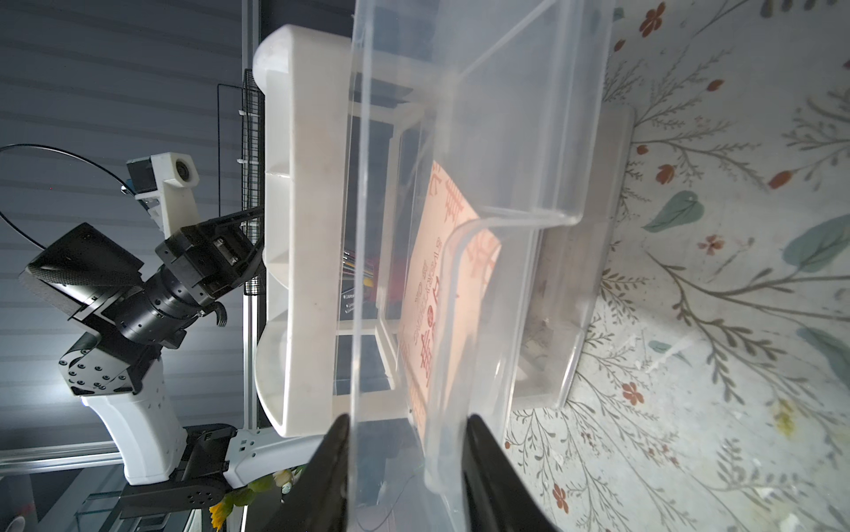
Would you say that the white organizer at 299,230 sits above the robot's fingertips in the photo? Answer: Yes.
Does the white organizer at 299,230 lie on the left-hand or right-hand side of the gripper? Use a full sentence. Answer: The white organizer at 299,230 lies to the gripper's left.
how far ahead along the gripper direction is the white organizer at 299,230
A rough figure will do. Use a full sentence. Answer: Counting only the direction the gripper points, the white organizer at 299,230 is ahead of the jaw tips by 0.08 metres.
